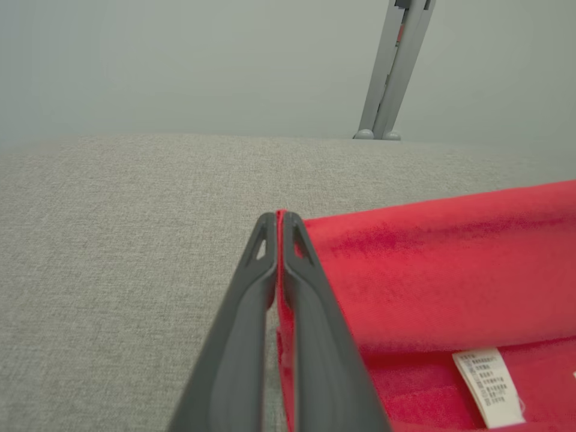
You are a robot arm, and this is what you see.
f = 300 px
Can you tell how far the spot at x=203, y=304 is from the camera?
1) 160 millimetres
2) 346 millimetres
-> 1) 160 millimetres
distance from camera to the spot at x=308, y=325?
1) 6 millimetres
2) 68 millimetres
3) 14 millimetres
4) 31 millimetres
-> 2) 68 millimetres
How far does the spot at x=297, y=171 sit from the spot at x=308, y=69?
1) 358 millimetres
2) 95 millimetres
3) 148 millimetres
4) 230 millimetres
-> 1) 358 millimetres
Give me the depth of the spot at x=308, y=69.
1) 118 millimetres
2) 534 millimetres
3) 56 millimetres
4) 251 millimetres
-> 2) 534 millimetres
Estimate the extra distance from the camera to the spot at x=497, y=72 compared with the spot at x=297, y=171.
1) 115 millimetres
2) 481 millimetres
3) 298 millimetres
4) 185 millimetres
-> 3) 298 millimetres
What's the front-to-back distance from the spot at x=299, y=279 to the spot at x=24, y=144, relative to the camera?
1) 348 millimetres
2) 217 millimetres
-> 2) 217 millimetres
